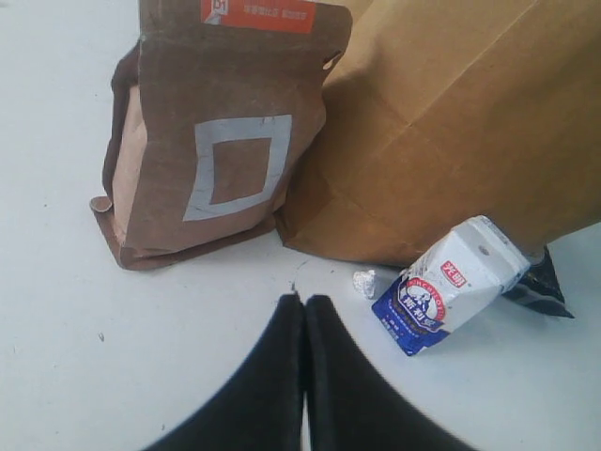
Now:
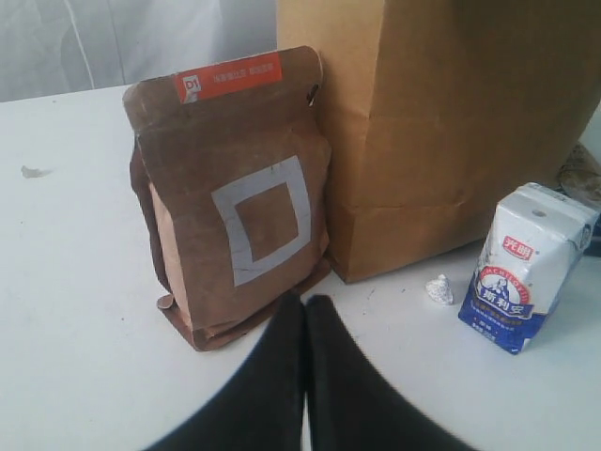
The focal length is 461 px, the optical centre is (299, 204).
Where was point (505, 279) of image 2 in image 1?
[430, 295]
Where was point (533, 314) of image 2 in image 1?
[440, 330]
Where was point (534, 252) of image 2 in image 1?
[467, 283]
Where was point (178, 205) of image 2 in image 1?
[159, 126]
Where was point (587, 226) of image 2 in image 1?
[518, 275]
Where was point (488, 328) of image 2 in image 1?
[396, 328]
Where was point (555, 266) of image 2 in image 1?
[477, 301]
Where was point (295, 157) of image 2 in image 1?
[289, 116]
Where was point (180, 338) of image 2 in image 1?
[105, 246]
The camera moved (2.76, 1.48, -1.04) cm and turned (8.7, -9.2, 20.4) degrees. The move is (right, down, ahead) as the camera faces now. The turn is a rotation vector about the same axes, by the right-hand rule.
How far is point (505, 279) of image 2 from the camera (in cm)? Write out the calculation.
Same point in image 1: (430, 295)
Lens distortion: small
Corrected for the turn = (430, 295) rotated by (-8.7, 9.2, -20.4) degrees = (560, 306)
Parallax in x = 560 - 505 = 55 px
Pixels from centre = 560 - 299 = 261 px
Depth = (focal length × move right - pixels from centre × move ahead) / parallax = (461 × 2.76 - 261 × (-1.04)) / 55 = (1272.36 - (-271.44)) / 55 = 1543.8 / 55 = 28.1 cm
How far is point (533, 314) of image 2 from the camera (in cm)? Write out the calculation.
Same point in image 1: (440, 330)
Lens distortion: small
Corrected for the turn = (440, 330) rotated by (-8.7, 9.2, -20.4) degrees = (588, 340)
Parallax in x = 588 - 533 = 55 px
Pixels from centre = 588 - 299 = 289 px
Depth = (focal length × move right - pixels from centre × move ahead) / parallax = (461 × 2.76 - 289 × (-1.04)) / 55 = (1272.36 - (-300.56)) / 55 = 1572.92 / 55 = 28.6 cm
